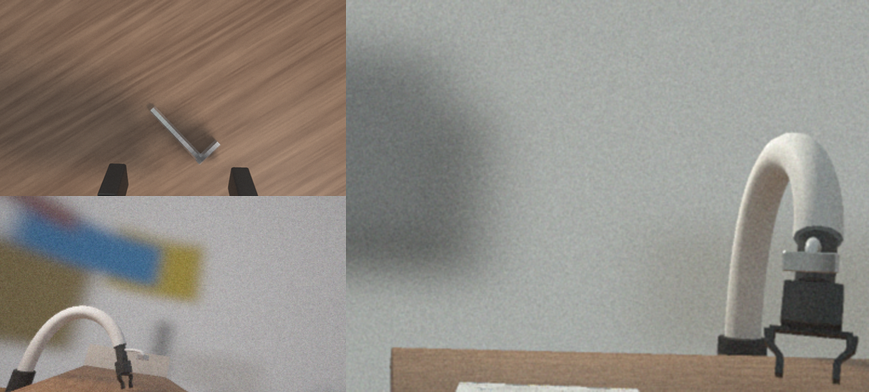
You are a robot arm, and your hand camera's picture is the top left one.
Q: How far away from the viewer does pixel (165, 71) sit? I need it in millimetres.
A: It's 149 millimetres away.
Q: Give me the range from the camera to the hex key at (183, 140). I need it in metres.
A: It's roughly 0.145 metres from the lens.
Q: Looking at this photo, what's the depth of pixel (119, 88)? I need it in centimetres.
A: Pixel (119, 88) sits about 15.0 centimetres away.
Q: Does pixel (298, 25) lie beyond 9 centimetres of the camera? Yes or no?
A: yes
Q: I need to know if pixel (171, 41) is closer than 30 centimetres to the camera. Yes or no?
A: yes
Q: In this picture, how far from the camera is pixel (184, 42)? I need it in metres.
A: Maybe 0.149 metres.
